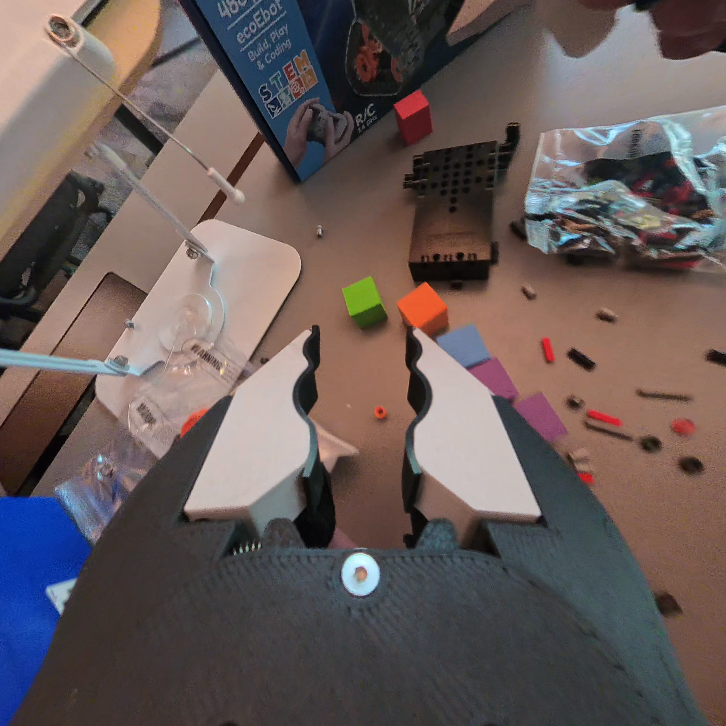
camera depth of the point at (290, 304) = 11.0 inches.
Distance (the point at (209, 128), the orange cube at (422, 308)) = 16.3 inches.
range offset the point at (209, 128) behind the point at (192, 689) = 14.3 inches.
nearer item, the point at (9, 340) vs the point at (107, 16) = The point at (107, 16).
